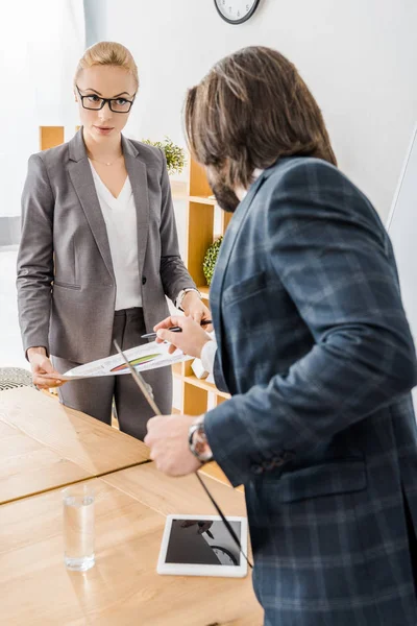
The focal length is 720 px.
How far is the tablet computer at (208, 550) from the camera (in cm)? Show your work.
Endpoints: (160, 546), (248, 546)
Actual span ≈ 16.3 cm
Span in pixels = 248 - 160 = 88 px
Depth = focal length · actual span / span in pixels = 720 · 16.3 / 88 = 133.4 cm
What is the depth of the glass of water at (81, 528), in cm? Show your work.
Endpoints: (77, 487), (78, 571)
Actual span ≈ 14.8 cm
Span in pixels = √((78 - 77)² + (571 - 487)²) = 84 px
Depth = focal length · actual span / span in pixels = 720 · 14.8 / 84 = 126.9 cm
